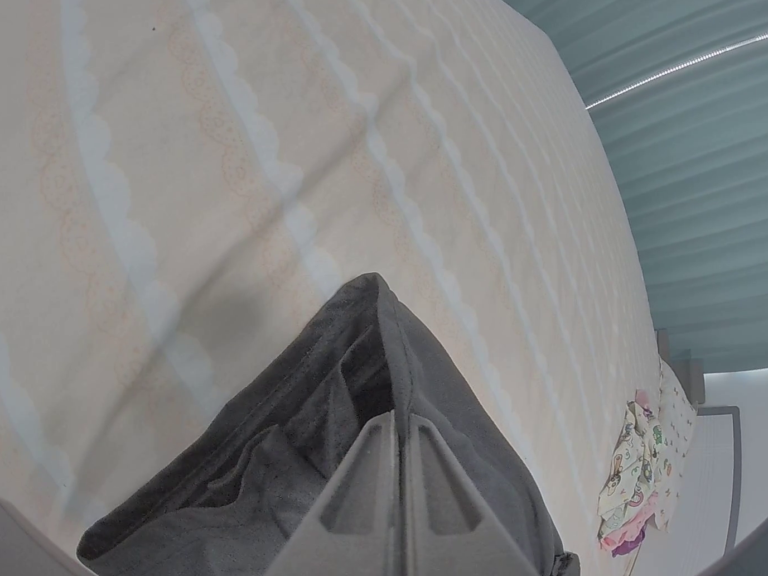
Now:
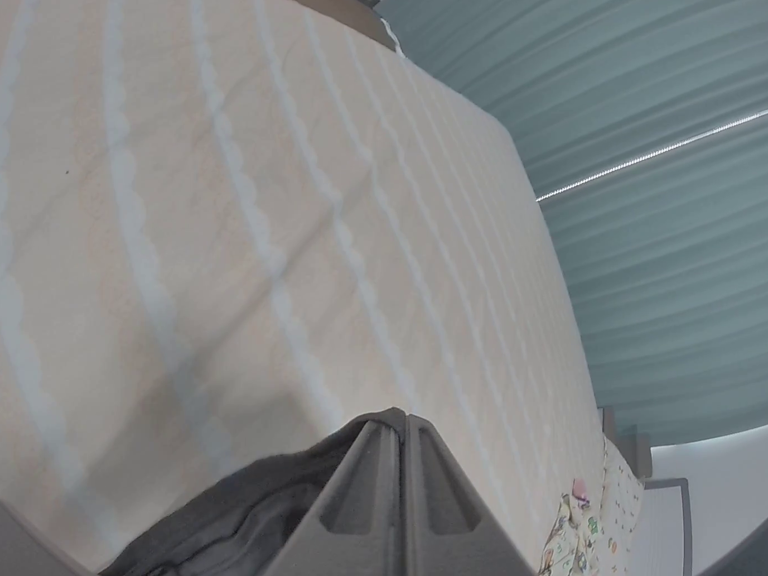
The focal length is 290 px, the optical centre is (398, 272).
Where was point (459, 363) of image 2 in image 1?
[539, 238]
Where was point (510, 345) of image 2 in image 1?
[579, 236]
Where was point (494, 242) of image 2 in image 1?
[553, 135]
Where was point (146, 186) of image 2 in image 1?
[234, 38]
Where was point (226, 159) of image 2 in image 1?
[304, 23]
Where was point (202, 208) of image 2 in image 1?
[291, 58]
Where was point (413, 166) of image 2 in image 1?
[469, 52]
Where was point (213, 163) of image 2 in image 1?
[293, 25]
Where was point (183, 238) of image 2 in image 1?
[277, 80]
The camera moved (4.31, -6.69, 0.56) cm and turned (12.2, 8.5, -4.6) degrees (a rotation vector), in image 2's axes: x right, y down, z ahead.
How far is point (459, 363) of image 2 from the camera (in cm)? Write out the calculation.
In image 1: (539, 238)
Lens distortion: too large to triangulate
Estimated depth ≈ 33.7 cm
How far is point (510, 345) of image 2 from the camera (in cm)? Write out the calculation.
In image 1: (579, 236)
Lens distortion: too large to triangulate
Estimated depth ≈ 47.1 cm
